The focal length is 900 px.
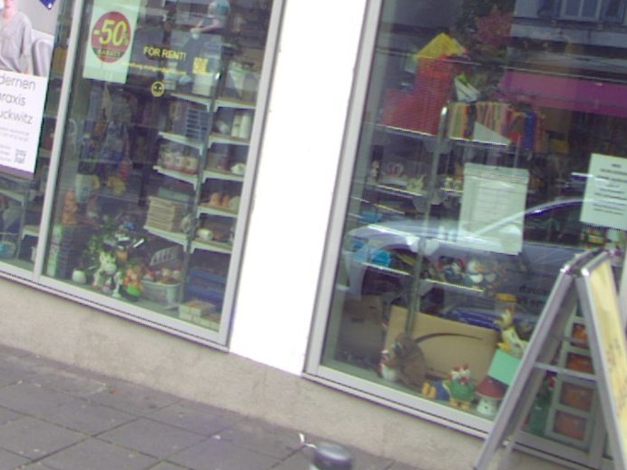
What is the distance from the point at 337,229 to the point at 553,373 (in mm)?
3966

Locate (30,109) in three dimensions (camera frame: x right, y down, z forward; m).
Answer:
(-1.78, -0.76, 5.41)

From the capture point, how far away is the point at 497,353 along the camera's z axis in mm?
8232

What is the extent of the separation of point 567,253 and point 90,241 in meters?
6.07

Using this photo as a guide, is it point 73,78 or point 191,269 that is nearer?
point 73,78

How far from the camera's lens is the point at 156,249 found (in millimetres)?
11604

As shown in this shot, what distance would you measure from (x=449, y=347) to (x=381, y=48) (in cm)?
430

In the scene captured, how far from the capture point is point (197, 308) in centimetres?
824

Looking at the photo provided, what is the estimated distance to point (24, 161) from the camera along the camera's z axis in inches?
215

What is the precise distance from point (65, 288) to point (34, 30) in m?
3.41

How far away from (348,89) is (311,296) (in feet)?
3.39

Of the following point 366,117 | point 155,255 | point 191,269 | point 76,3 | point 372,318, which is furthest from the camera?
point 155,255

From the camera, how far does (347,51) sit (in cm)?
456

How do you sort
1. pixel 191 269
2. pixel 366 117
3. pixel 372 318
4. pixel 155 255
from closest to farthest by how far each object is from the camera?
1. pixel 366 117
2. pixel 372 318
3. pixel 191 269
4. pixel 155 255

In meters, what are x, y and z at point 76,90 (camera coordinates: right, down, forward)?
(-1.43, -0.84, 5.24)

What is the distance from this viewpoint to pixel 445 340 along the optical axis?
8452mm

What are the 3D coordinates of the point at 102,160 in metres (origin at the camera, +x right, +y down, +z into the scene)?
(-4.98, -1.70, 20.65)

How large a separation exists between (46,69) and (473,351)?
4.62 metres

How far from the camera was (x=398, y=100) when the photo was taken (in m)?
4.50

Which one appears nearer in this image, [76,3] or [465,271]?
[76,3]

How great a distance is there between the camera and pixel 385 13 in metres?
4.47

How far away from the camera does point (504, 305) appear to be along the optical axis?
8275 millimetres
